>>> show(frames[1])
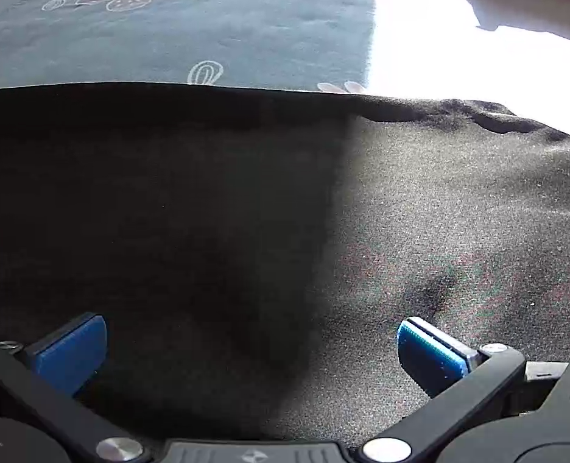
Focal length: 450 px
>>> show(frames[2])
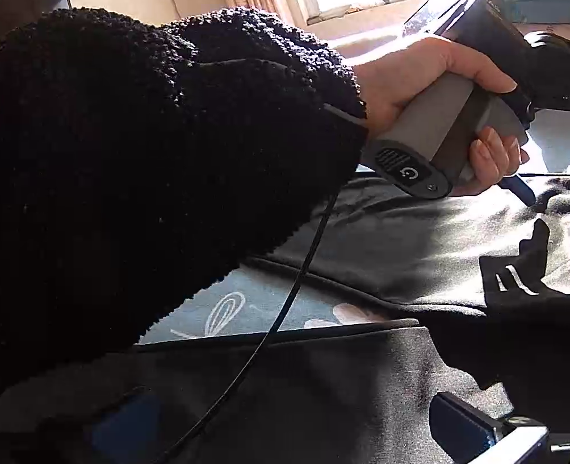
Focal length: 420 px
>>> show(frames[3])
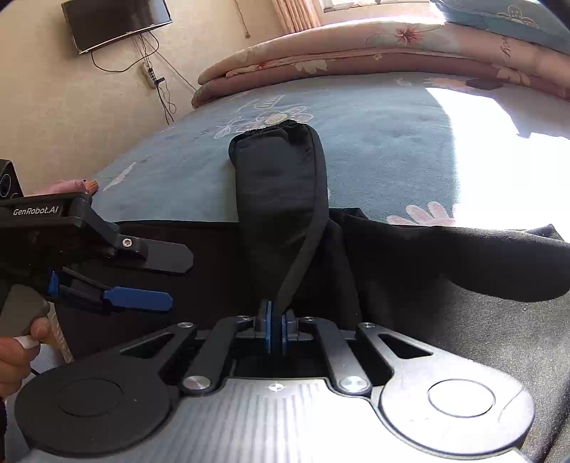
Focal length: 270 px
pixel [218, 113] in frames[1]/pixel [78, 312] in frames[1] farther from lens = Pixel [218, 113] in frames[1]
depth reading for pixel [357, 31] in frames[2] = 2345 mm
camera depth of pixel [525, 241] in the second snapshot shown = 289 mm
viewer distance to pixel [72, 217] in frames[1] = 225 mm
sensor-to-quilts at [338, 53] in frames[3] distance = 741 mm
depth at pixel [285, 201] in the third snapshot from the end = 239 mm
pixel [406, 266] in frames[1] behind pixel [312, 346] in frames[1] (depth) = 28 mm
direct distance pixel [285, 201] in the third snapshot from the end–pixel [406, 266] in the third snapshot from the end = 72 mm
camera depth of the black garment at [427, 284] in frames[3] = 156 mm
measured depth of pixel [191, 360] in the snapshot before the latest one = 277 mm
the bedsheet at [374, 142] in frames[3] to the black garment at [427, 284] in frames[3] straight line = 241 mm
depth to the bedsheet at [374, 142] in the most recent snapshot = 328 mm
